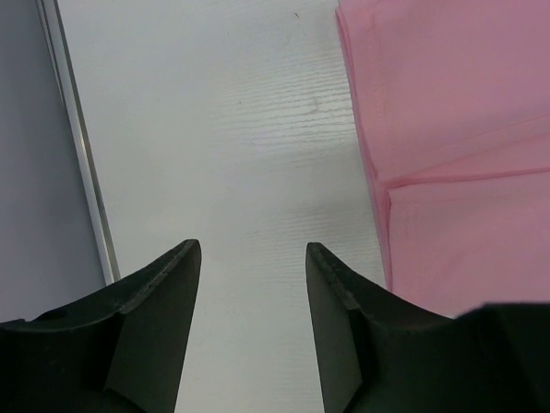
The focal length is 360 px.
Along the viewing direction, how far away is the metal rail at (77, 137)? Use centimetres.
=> 32.5 cm
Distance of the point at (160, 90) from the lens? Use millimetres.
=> 291 mm
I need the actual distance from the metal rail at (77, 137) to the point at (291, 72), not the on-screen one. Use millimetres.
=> 206 mm
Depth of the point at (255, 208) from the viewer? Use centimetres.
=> 29.2 cm
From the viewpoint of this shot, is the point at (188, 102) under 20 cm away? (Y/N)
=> N
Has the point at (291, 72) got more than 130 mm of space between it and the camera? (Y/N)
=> Y
